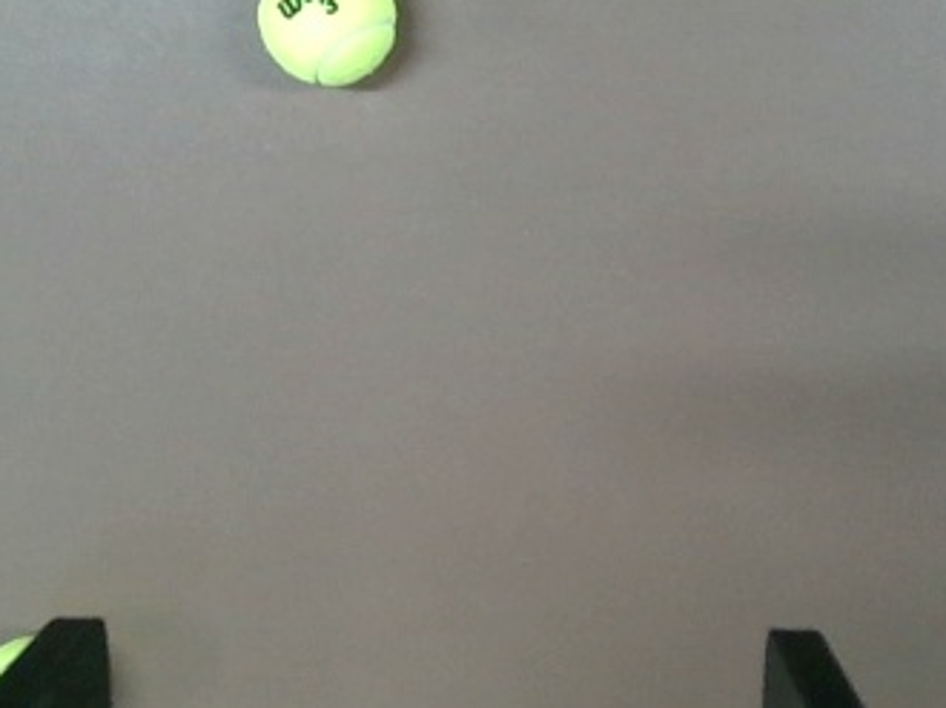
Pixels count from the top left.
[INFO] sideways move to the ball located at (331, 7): 7.6 cm left
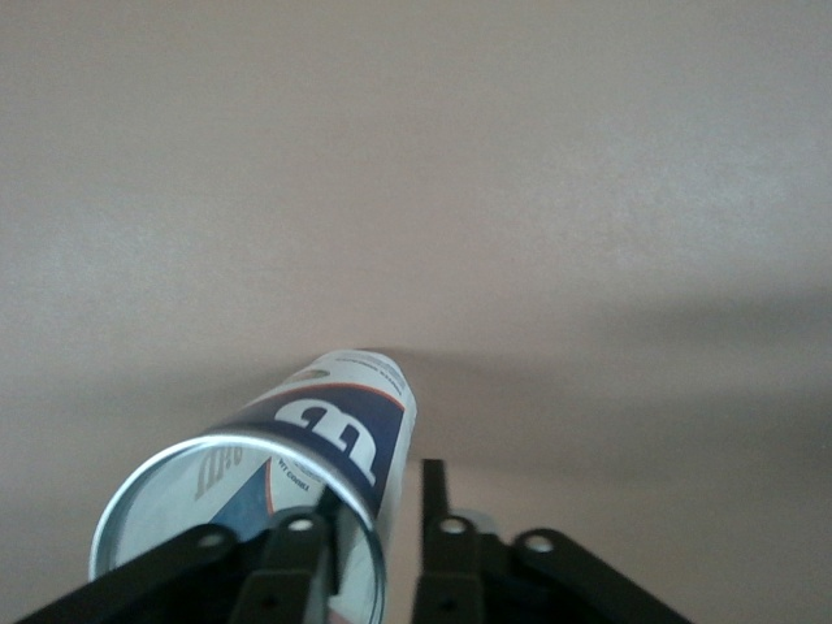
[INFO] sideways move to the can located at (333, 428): 1.6 cm left
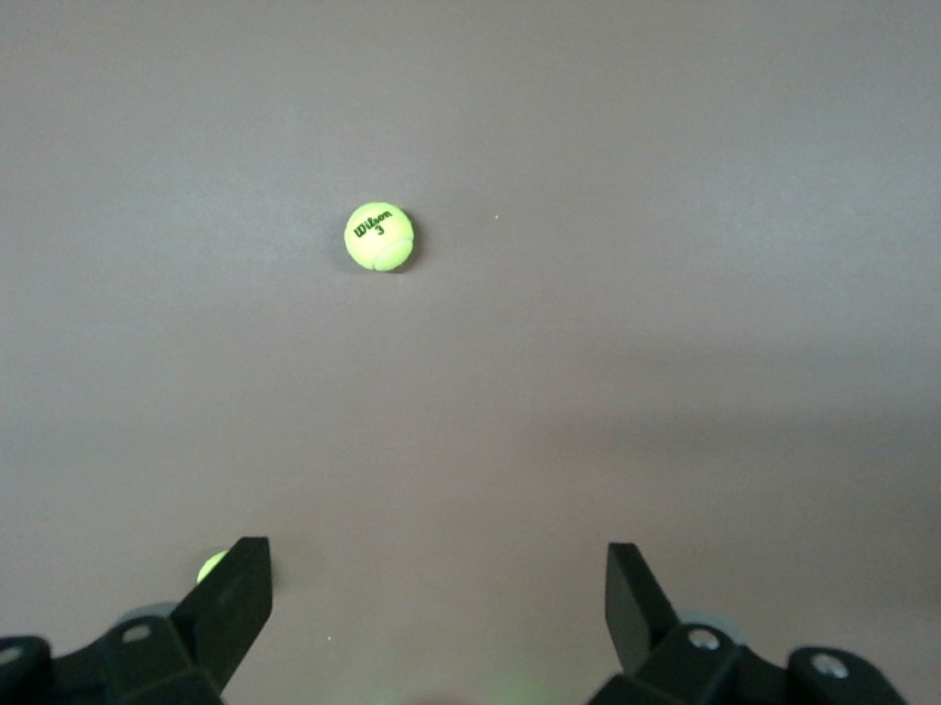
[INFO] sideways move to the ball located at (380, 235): 8.2 cm left
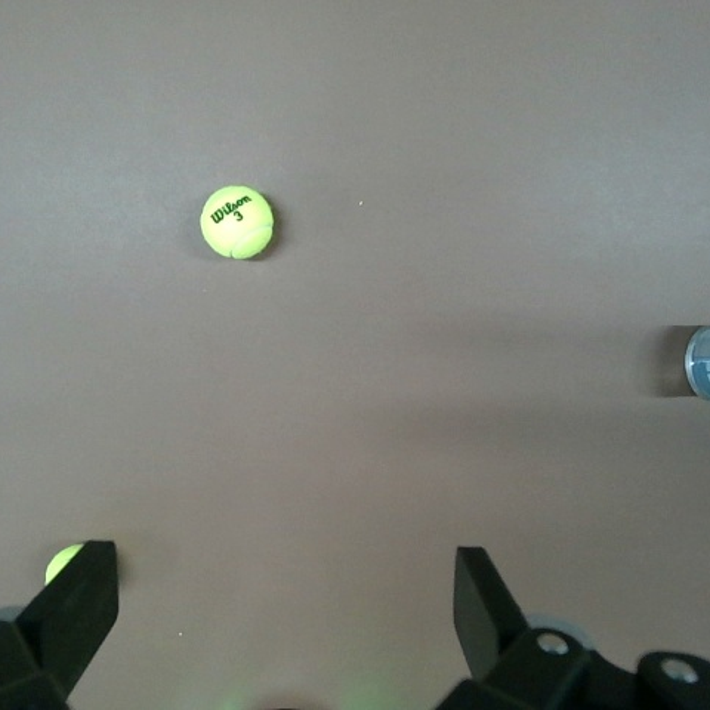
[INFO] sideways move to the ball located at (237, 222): 6.8 cm left
